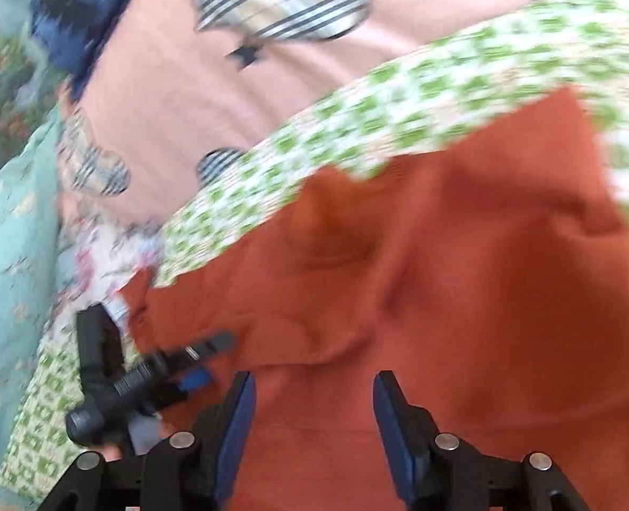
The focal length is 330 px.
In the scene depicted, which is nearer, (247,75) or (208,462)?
(208,462)

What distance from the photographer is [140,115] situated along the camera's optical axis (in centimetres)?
43.0

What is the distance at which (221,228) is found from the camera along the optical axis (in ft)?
1.599

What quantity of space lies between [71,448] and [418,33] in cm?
84.4

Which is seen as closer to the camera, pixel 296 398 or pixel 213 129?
pixel 296 398

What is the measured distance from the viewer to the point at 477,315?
16.3 cm

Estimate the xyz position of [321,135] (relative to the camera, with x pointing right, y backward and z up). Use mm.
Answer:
(8, -377, 146)

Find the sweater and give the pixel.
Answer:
(475,317)

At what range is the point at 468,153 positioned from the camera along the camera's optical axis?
8.49 inches

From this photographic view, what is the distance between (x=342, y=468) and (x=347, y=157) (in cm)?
29.5

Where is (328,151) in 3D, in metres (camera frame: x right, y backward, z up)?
(0.016, -0.371, 0.123)

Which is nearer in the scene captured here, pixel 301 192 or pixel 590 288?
pixel 590 288

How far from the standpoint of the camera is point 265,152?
0.433 metres

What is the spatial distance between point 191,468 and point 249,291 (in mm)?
288

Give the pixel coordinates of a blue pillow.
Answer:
(93,9)

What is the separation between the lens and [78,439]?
6.76 inches

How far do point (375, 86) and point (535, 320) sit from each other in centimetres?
28.9

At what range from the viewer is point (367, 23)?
294 millimetres

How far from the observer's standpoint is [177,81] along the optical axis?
383mm
